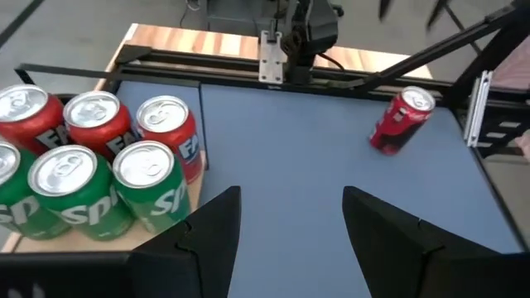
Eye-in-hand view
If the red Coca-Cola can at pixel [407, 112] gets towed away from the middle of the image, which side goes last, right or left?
Left.
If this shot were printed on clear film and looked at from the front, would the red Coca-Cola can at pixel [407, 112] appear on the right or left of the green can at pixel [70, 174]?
Right.
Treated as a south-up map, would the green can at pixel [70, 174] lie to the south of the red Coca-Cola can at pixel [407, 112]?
No.
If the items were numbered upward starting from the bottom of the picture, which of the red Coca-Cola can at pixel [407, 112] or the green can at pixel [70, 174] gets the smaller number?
The green can.
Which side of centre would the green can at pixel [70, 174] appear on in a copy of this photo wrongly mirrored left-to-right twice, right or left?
Left.
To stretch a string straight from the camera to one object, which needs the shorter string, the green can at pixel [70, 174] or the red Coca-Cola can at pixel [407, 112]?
The green can.
